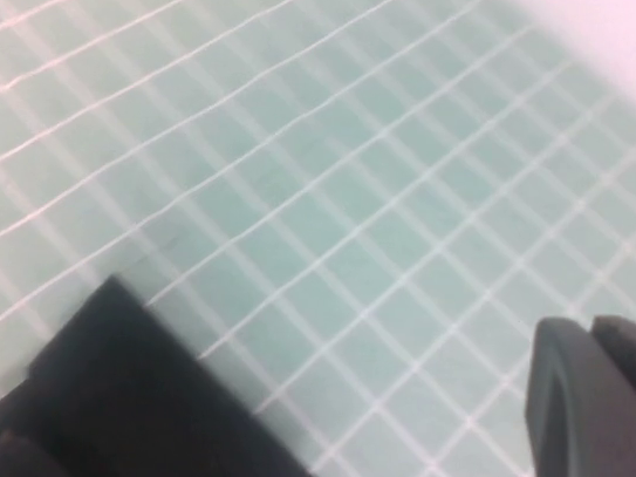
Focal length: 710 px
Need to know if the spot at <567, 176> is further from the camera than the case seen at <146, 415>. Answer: yes
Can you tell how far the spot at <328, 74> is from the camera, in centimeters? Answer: It's about 57.2 cm away.
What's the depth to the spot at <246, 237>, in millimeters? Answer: Approximately 491 mm.
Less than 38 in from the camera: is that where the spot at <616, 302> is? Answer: yes
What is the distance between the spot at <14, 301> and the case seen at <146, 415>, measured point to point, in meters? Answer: Straight line: 0.111 m.
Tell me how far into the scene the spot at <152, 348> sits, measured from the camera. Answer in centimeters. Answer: About 43.4 cm.
